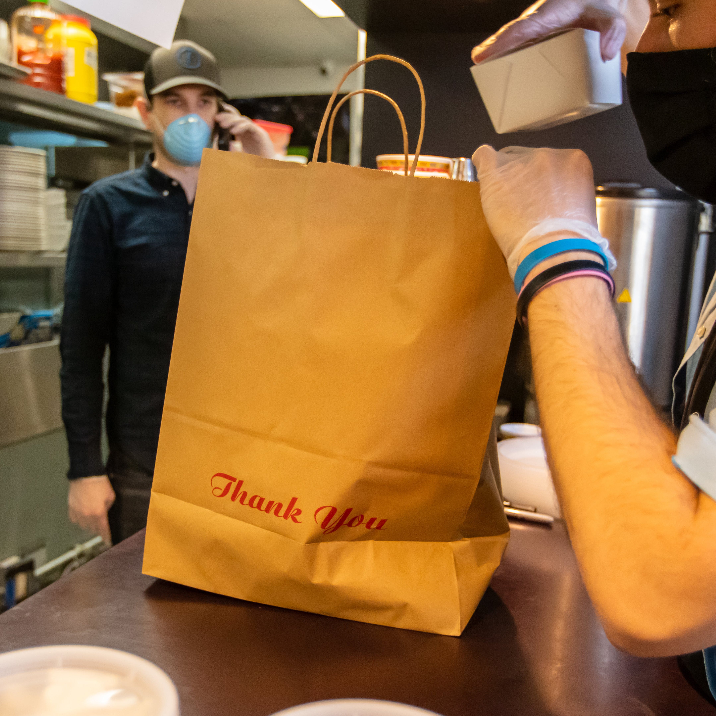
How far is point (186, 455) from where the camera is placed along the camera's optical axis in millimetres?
805

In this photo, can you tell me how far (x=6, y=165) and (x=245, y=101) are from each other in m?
2.62

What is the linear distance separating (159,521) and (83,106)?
7.40 feet

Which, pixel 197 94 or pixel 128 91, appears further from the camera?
pixel 128 91

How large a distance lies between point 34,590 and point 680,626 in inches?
99.2

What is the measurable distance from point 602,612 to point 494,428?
1.30 ft

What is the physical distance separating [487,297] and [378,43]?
4.51 ft

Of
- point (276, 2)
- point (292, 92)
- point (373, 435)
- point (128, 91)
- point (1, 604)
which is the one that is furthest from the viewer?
point (292, 92)

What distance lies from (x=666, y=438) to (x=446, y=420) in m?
0.22

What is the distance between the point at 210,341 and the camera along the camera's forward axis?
2.59 ft

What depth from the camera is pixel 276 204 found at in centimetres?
77

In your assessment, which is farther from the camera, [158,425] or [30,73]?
[30,73]

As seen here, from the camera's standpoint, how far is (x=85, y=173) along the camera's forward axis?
3172 millimetres

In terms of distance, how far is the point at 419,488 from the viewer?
757mm

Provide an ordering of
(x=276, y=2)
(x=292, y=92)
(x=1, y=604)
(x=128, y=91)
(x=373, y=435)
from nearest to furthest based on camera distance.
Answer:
(x=373, y=435)
(x=1, y=604)
(x=128, y=91)
(x=276, y=2)
(x=292, y=92)

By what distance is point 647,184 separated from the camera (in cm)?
200

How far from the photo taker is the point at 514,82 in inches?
44.1

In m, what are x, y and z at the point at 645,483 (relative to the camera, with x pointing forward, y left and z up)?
(0.54, -0.21, -0.09)

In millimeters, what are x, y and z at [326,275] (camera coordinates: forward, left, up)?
(747, 33, 84)

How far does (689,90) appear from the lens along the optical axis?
789mm

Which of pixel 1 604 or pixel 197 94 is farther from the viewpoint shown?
pixel 1 604

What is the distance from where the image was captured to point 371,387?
2.41ft

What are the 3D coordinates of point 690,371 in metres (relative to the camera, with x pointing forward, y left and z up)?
(0.89, -0.40, -0.02)
